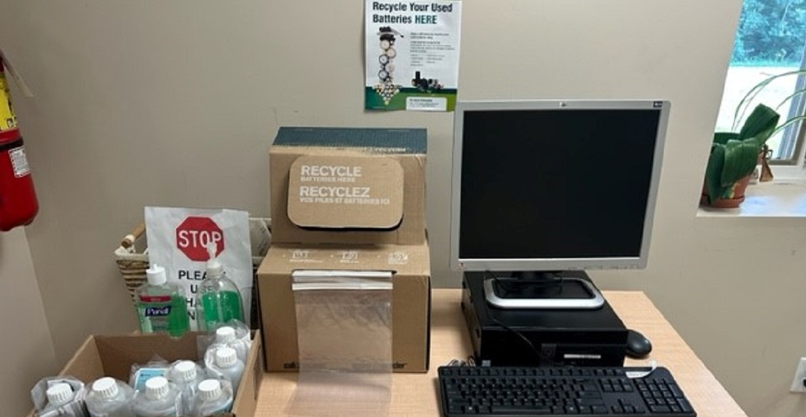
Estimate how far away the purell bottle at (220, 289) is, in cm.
121.9
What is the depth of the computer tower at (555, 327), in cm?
115.0
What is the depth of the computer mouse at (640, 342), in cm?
121.9
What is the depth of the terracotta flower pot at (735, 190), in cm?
154.8
